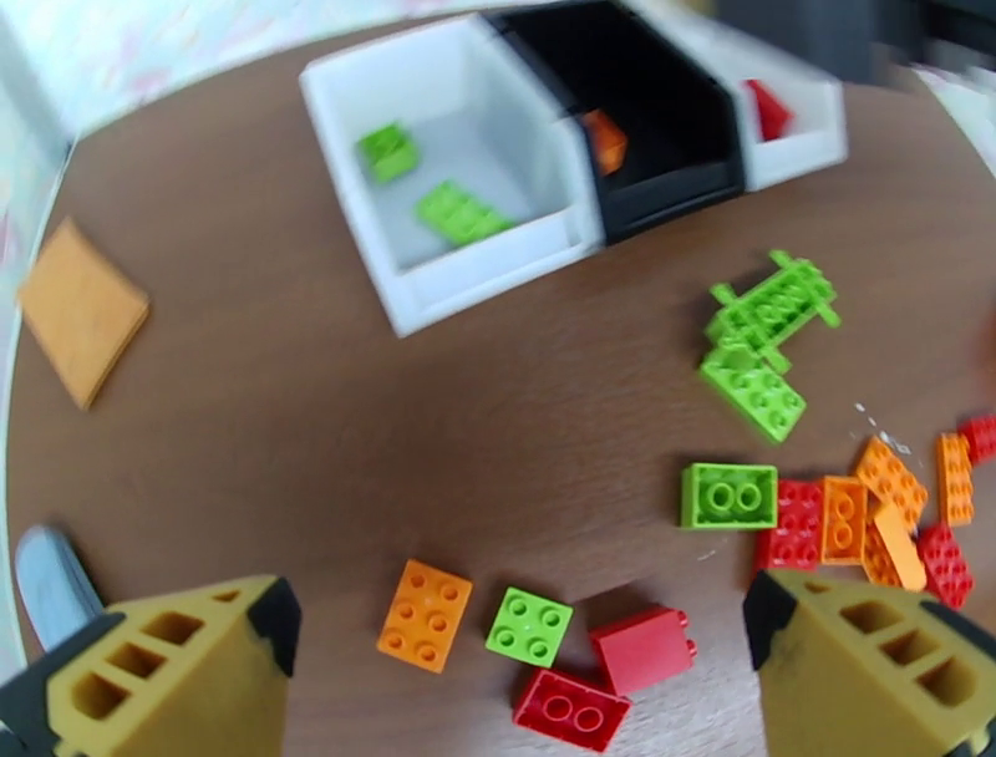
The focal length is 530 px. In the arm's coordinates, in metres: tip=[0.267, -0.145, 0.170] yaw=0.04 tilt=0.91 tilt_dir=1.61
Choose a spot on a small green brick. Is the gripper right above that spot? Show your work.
Small green brick: pixel (530, 624)
Going straight down, the gripper lands at: (511, 601)
Error right in the image ≈ 0.009 m
Error up in the image ≈ -0.011 m
Image right, in the arm's axes = (cos(yaw), sin(yaw)) = (cos(0.04), sin(0.04)) = (0.999, 0.040)
Image up, in the arm's axes = (-sin(yaw), cos(yaw)) = (-0.040, 0.999)
Move = error right * image right + error up * image up = 0.009 * (0.999, 0.040) + (-0.011) * (-0.040, 0.999) = (0.009, -0.011) m
Target = tip + move = (0.267, -0.145) + (0.009, -0.011) = (0.276, -0.156) m
Length of the move = sqrt(0.009^2 + (-0.011)^2) = 0.014 m
Lined up (within 0.02 m)? 0.014 < 0.02, so yes
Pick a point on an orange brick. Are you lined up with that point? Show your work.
Orange brick: pixel (430, 598)
Going straight down, the gripper lands at: (511, 601)
Error right in the image ≈ -0.037 m
Error up in the image ≈ 0.000 m
Image right, in the arm's axes = (cos(yaw), sin(yaw)) = (cos(0.04), sin(0.04)) = (0.999, 0.040)
Image up, in the arm's axes = (-sin(yaw), cos(yaw)) = (-0.040, 0.999)
Move = error right * image right + error up * image up = -0.037 * (0.999, 0.040) + 0.000 * (-0.040, 0.999) = (-0.037, -0.001) m
Target = tip + move = (0.267, -0.145) + (-0.037, -0.001) = (0.230, -0.146) m
Length of the move = sqrt((-0.037)^2 + (-0.001)^2) = 0.037 m
Lined up (within 0.02 m)? 0.037 >= 0.02, so no
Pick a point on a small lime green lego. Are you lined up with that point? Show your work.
Small lime green lego: pixel (389, 148)
Going straight down, the gripper lands at: (511, 601)
Error right in the image ≈ -0.078 m
Error up in the image ≈ 0.262 m
Image right, in the arm's axes = (cos(yaw), sin(yaw)) = (cos(0.04), sin(0.04)) = (0.999, 0.040)
Image up, in the arm's axes = (-sin(yaw), cos(yaw)) = (-0.040, 0.999)
Move = error right * image right + error up * image up = -0.078 * (0.999, 0.040) + 0.262 * (-0.040, 0.999) = (-0.088, 0.259) m
Target = tip + move = (0.267, -0.145) + (-0.088, 0.259) = (0.179, 0.114) m
Length of the move = sqrt((-0.088)^2 + 0.259^2) = 0.274 m
Lined up (within 0.02 m)? 0.274 >= 0.02, so no
